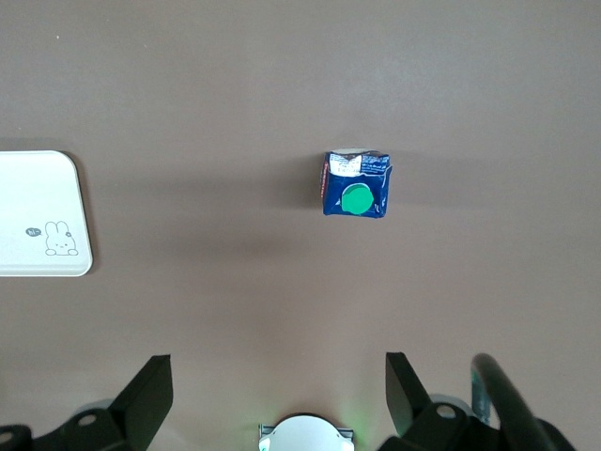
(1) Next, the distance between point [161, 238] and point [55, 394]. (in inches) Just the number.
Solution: 16.6
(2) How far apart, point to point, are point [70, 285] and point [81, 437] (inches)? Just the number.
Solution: 26.3
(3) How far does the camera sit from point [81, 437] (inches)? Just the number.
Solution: 3.8
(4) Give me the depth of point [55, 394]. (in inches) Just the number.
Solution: 28.6
